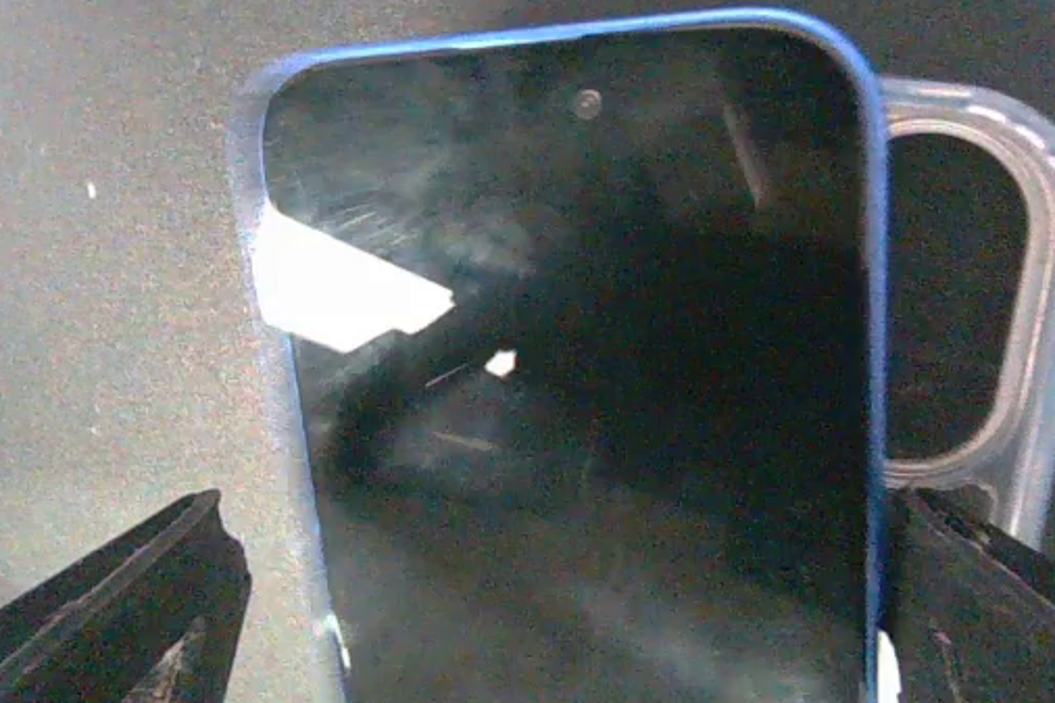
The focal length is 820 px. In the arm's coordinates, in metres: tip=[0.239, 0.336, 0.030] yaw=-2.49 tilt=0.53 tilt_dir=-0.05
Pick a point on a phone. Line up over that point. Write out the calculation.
Phone: pixel (570, 268)
Spot straight below the gripper: (559, 534)
Offset right in the image ~ 0.005 m
Offset up in the image ~ 0.033 m
Image right, in the arm's axes = (cos(yaw), sin(yaw)) = (cos(-2.49), sin(-2.49)) = (-0.795, -0.606)
Image up, in the arm's axes = (-sin(yaw), cos(yaw)) = (0.606, -0.795)
Move = offset right * image right + offset up * image up = 0.005 * (-0.795, -0.606) + 0.033 * (0.606, -0.795) = (0.016, -0.029) m
Goal = tip + move = (0.239, 0.336) + (0.016, -0.029) = (0.255, 0.307) m
Length of the move = sqrt(0.016**2 + (-0.029)**2) = 0.033 m
Lined up to begin with (within 0.02 m)? 0.033 >= 0.02, so no
